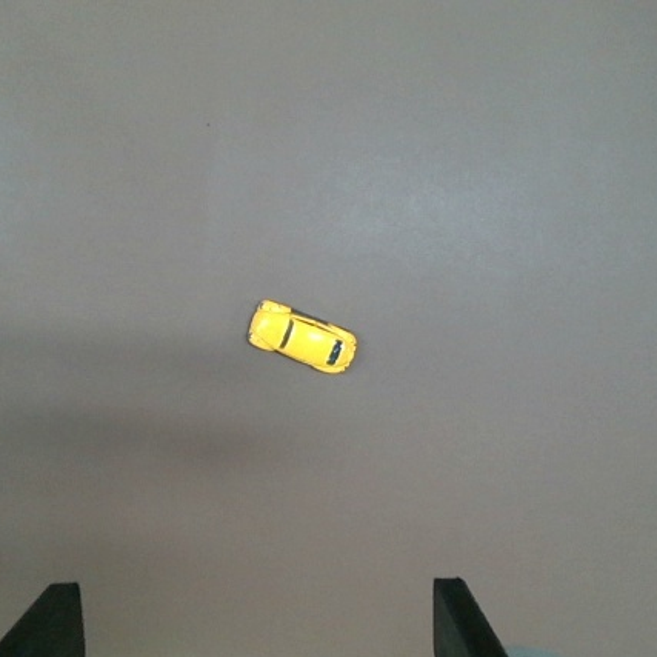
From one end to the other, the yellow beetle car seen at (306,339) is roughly 10.3 centimeters.
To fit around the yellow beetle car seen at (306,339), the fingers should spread 4.5 centimeters.
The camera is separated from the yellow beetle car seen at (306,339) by 56.8 centimeters.
